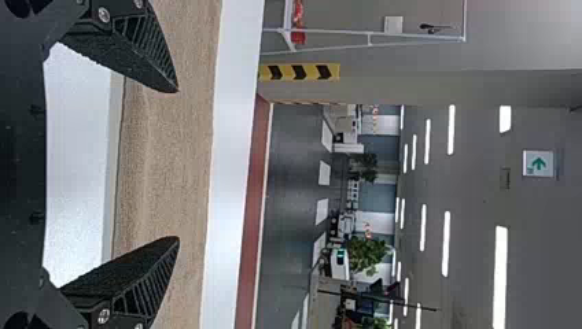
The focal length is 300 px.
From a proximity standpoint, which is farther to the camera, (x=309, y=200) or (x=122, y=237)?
(x=309, y=200)

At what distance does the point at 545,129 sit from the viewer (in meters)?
2.851

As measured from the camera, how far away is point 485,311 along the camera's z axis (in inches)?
156.67

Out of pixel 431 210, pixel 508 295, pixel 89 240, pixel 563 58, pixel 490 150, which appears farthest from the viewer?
pixel 431 210

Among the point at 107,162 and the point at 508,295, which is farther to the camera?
the point at 508,295

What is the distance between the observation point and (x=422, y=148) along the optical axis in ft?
31.497

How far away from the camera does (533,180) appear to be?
3012mm

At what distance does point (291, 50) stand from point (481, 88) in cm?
144.8

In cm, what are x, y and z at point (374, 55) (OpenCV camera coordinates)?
(55.8, -76.6, 211.0)

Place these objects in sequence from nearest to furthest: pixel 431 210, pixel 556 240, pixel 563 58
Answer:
pixel 563 58
pixel 556 240
pixel 431 210

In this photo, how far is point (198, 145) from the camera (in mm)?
402

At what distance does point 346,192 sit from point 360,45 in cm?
1071.9

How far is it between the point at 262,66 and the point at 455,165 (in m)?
4.987

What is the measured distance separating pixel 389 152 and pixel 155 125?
12.497 m

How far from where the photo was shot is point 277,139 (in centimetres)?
359.2

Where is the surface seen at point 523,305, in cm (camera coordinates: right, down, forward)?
(233.9, 145.6, 302.9)

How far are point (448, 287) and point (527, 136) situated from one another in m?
3.734

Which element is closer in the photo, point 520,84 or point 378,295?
point 520,84

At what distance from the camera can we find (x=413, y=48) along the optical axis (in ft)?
6.716

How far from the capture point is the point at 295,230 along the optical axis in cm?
475.0

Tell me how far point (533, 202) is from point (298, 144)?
2.937 m

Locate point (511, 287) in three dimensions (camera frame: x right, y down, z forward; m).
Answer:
(2.415, 1.389, 3.303)

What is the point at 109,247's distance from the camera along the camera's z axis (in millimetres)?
280
